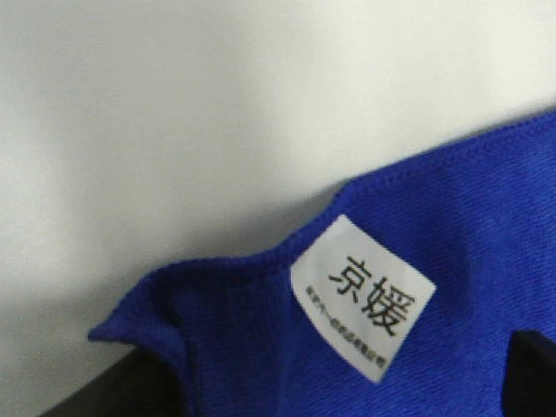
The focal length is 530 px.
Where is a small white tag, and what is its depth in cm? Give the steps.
Pixel: (359, 293)
Edges: (302, 255), (407, 335)
Size in pixels = √((407 - 302)² + (335 - 255)²) = 132 px
Actual size ≈ 3.3 cm
Distance from the camera = focal length · actual size / size in pixels = 530 · 3.3 / 132 = 13.2 cm
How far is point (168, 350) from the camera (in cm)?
11.0
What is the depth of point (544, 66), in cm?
15.7
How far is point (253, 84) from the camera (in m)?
0.128
